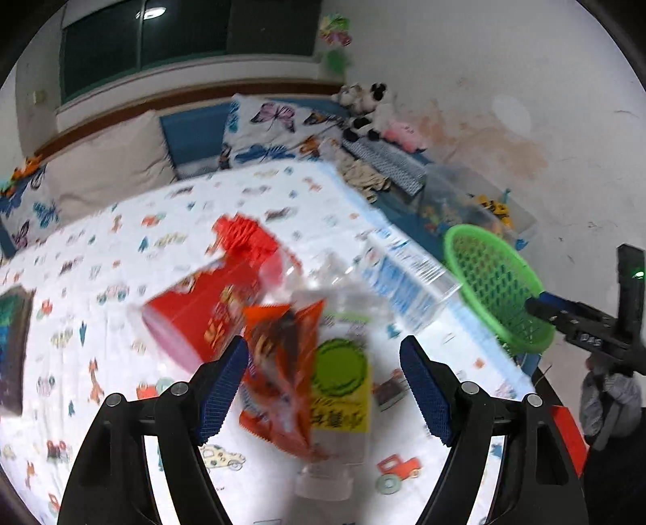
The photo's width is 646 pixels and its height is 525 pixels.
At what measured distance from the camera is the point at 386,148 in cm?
105.9

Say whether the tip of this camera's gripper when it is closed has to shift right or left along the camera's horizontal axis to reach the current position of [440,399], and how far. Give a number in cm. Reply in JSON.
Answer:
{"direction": "right", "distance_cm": 4.0}

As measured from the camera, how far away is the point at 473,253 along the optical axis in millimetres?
444

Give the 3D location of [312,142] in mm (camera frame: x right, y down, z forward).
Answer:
(-46, -621, 1052)

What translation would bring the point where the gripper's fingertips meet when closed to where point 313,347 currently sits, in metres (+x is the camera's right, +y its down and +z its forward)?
(-0.005, 0.011, 0.023)

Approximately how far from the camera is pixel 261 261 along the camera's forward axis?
0.801 ft

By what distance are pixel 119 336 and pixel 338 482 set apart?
0.853 feet

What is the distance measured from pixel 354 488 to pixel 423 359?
5.93 inches

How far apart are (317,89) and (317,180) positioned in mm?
1280

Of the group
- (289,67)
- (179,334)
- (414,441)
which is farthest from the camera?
(289,67)

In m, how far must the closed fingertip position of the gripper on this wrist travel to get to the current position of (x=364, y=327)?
0.08

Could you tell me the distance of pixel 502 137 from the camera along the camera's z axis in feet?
2.28

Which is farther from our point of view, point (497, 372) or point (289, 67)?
point (289, 67)

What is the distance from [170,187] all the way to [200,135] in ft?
2.39

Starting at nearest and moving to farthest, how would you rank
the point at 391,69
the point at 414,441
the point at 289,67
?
the point at 414,441
the point at 391,69
the point at 289,67

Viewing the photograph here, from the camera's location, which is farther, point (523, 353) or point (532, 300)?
point (523, 353)

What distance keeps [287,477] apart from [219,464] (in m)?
0.06

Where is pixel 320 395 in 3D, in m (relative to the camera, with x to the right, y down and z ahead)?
(-0.001, 0.085, 0.161)

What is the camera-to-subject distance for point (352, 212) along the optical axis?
0.40 metres

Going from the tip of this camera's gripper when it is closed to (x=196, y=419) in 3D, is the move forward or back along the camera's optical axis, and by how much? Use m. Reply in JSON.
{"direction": "back", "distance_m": 0.070}

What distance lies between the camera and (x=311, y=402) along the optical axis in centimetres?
15.6

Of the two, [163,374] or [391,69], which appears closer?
[163,374]

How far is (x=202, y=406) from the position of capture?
0.216ft

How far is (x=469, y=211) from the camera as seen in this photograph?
70.9 cm

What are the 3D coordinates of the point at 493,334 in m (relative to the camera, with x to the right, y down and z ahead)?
(0.221, 0.076, 0.258)

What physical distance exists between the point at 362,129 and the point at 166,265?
3.905 feet

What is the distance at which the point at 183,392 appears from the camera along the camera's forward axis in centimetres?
6.7
